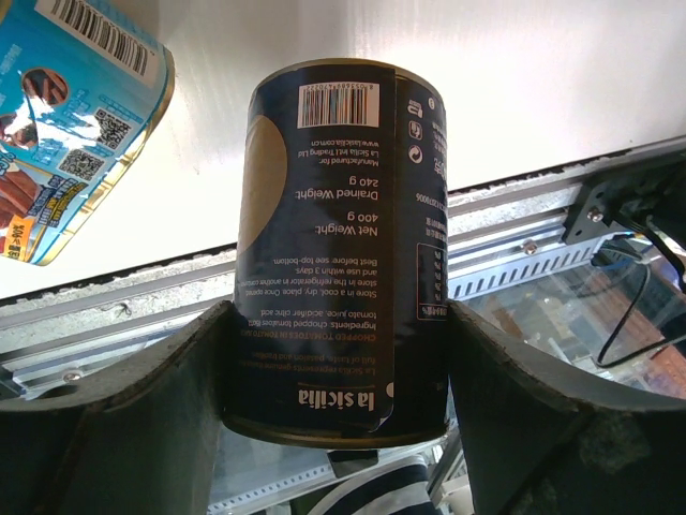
**Let me know the depth of point <132, 307>.**
255 mm.

**Let me know the depth of point <485, 281>.**
363 mm.

**Let me know the depth of point <168, 151>.**
192 mm.

**Let me know the depth of point <135, 175>.**
195 mm.

**Let me know the depth of point <634, 100>.**
267 mm.

**Let me know the depth of point <278, 20>.**
168 mm.

